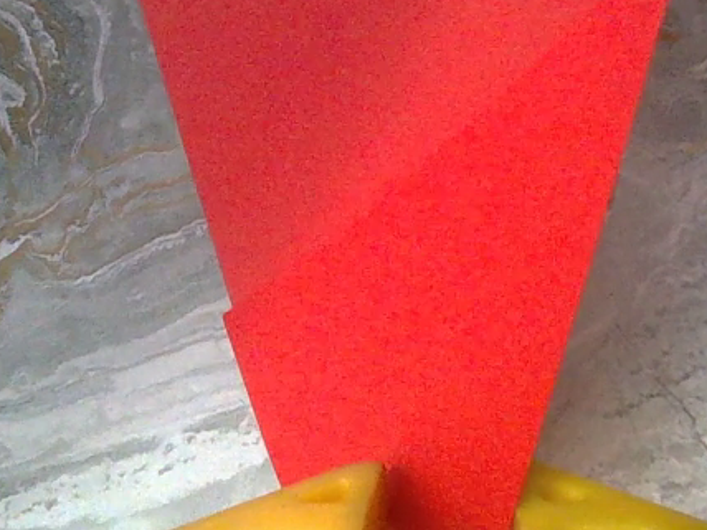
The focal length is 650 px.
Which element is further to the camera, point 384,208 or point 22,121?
point 22,121

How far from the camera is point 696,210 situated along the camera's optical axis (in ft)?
0.330

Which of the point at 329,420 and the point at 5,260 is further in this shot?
the point at 5,260

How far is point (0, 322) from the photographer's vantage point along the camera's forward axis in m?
0.145

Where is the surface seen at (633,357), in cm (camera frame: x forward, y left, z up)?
(10.4, -4.7, -1.6)

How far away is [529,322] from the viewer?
3.36 inches

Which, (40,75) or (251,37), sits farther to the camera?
(40,75)

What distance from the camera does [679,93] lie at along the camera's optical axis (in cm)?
10.1

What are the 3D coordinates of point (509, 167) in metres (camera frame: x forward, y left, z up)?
(0.095, -0.023, 0.015)

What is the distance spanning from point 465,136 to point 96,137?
0.256ft

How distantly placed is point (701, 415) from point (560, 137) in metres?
0.052

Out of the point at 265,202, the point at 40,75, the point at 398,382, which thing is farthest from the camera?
the point at 40,75

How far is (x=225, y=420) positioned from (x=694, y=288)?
0.089 m

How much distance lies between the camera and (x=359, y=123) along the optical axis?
0.113 meters

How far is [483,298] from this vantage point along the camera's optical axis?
0.301 ft

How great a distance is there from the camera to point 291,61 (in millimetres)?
118

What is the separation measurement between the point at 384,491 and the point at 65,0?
0.118 metres

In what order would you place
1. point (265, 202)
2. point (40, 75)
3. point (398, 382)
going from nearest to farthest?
point (398, 382), point (265, 202), point (40, 75)

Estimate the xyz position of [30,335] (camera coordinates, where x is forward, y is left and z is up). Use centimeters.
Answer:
(14.2, 6.6, -1.5)

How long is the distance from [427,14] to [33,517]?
0.128 metres

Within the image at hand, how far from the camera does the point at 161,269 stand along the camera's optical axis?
0.435 feet

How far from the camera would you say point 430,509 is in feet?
0.294

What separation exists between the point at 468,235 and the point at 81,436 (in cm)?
9.3
